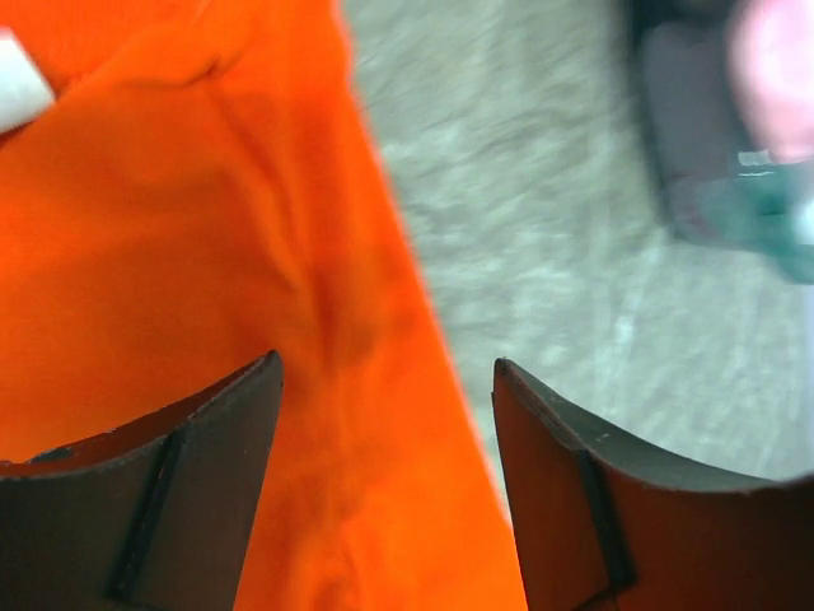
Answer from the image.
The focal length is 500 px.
### Looking at the picture, is the small pale label near (27, 94) down or up from the orange cloth near (199, 219)? Just say which.
up

### Relative to the small pale label near (27, 94), tell me if the orange cloth near (199, 219) is right or left in the image.
right

